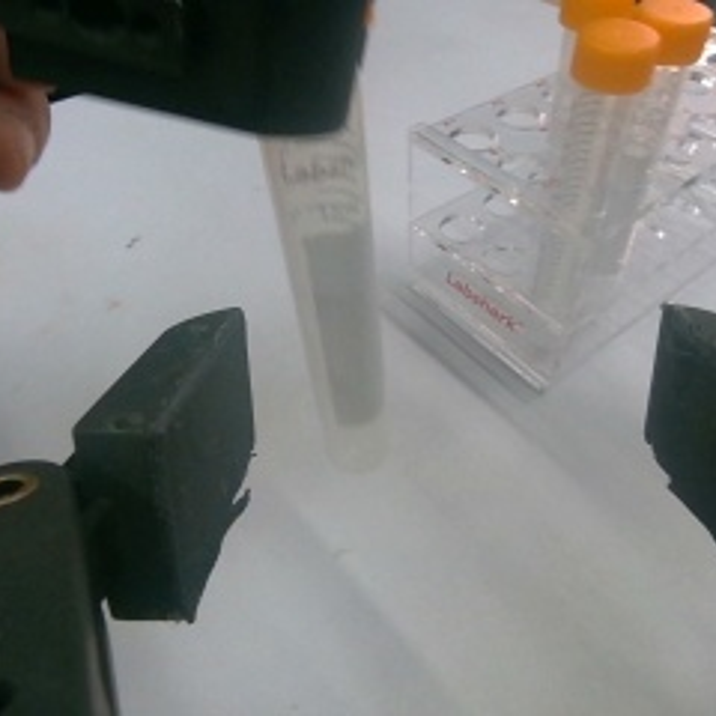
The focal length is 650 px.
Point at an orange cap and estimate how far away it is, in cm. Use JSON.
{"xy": [619, 43], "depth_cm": 15.9}
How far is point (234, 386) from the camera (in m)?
0.093
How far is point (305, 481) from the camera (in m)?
0.215
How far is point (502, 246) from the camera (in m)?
0.225
